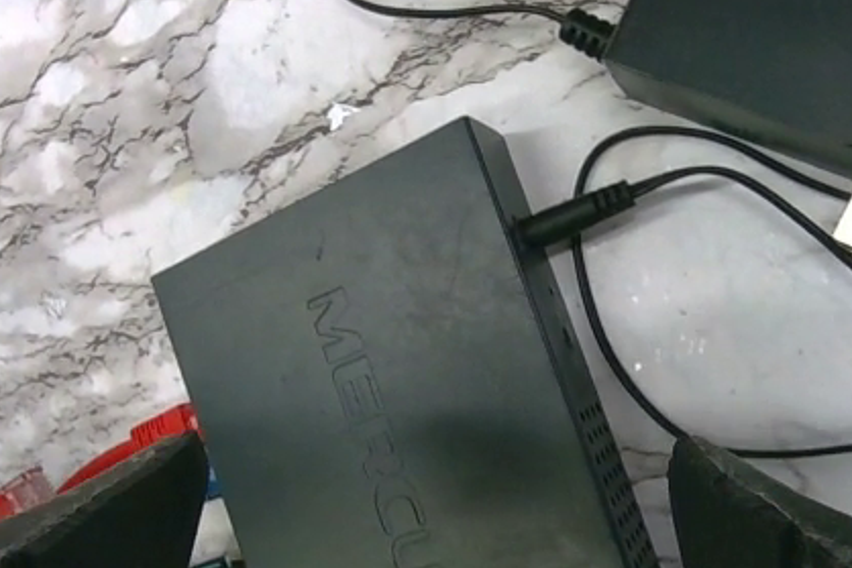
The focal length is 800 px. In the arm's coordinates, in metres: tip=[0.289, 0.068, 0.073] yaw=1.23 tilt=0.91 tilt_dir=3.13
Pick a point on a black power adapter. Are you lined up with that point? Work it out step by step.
Black power adapter: pixel (846, 13)
Where the gripper would land, going straight down: (501, 435)
Gap right in the image ≈ 0.071 m
Gap up in the image ≈ 0.080 m
Image right, in the arm's axes = (cos(yaw), sin(yaw)) = (cos(1.23), sin(1.23)) = (0.334, 0.942)
Image up, in the arm's axes = (-sin(yaw), cos(yaw)) = (-0.942, 0.334)
Move = gap right × image right + gap up × image up = 0.071 × (0.334, 0.942) + 0.080 × (-0.942, 0.334) = (-0.052, 0.094) m
Goal = tip + move = (0.289, 0.068) + (-0.052, 0.094) = (0.237, 0.162) m
Distance to move = √((-0.052)² + 0.094²) = 0.107 m
Lined up (within 0.02 m)? 0.107 ≥ 0.02, so no
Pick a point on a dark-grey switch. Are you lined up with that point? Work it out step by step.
Dark-grey switch: pixel (439, 532)
Where the gripper would land, going straight down: (501, 435)
Gap right in the image ≈ -0.017 m
Gap up in the image ≈ -0.024 m
Image right, in the arm's axes = (cos(yaw), sin(yaw)) = (cos(1.23), sin(1.23)) = (0.334, 0.942)
Image up, in the arm's axes = (-sin(yaw), cos(yaw)) = (-0.942, 0.334)
Move = gap right × image right + gap up × image up = -0.017 × (0.334, 0.942) + (-0.024) × (-0.942, 0.334) = (0.017, -0.024) m
Goal = tip + move = (0.289, 0.068) + (0.017, -0.024) = (0.306, 0.044) m
Distance to move = √(0.017² + (-0.024)²) = 0.029 m
Lined up (within 0.02 m)? 0.029 ≥ 0.02, so no
